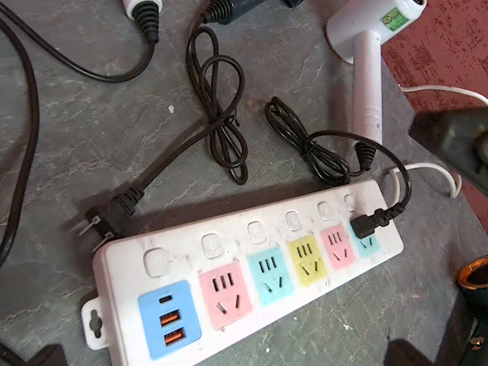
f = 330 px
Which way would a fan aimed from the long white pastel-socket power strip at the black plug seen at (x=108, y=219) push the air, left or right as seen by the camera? left
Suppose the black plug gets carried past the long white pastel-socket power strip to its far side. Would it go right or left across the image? right
